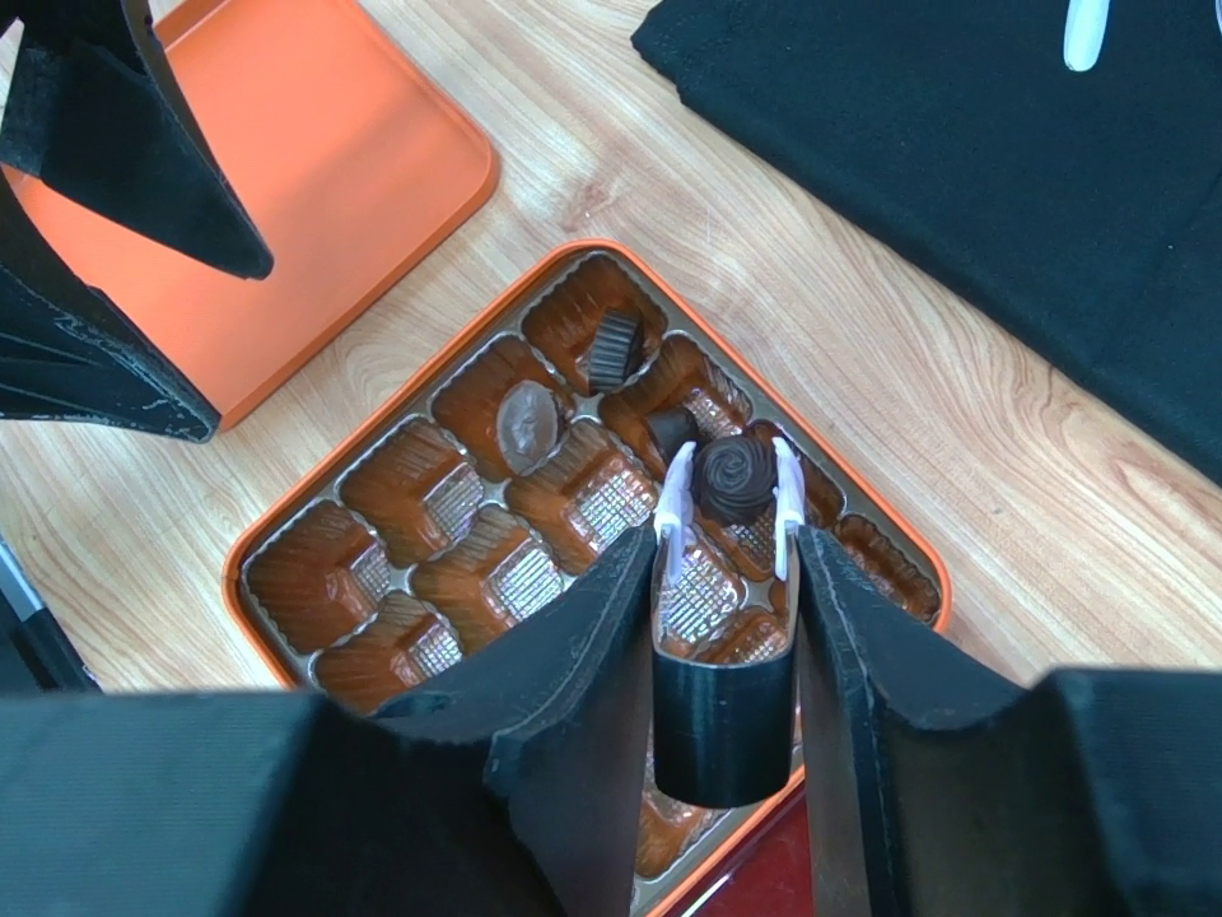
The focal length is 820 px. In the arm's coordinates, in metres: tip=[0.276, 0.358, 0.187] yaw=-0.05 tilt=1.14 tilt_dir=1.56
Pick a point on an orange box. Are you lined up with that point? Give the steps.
Orange box: pixel (312, 544)
Spot straight below the gripper: (767, 615)
Error right in the image ≈ -0.159 m
Error up in the image ≈ 0.023 m
Image right, in the arm's axes = (cos(yaw), sin(yaw)) = (cos(-0.05), sin(-0.05)) = (0.999, -0.050)
Image up, in the arm's axes = (-sin(yaw), cos(yaw)) = (0.050, 0.999)
Move = error right × image right + error up × image up = -0.159 × (0.999, -0.050) + 0.023 × (0.050, 0.999) = (-0.158, 0.031) m
Target = tip + move = (0.276, 0.358) + (-0.158, 0.031) = (0.118, 0.389) m
Distance to move = √((-0.158)² + 0.031²) = 0.161 m
Lined up (within 0.02 m)? 0.161 ≥ 0.02, so no
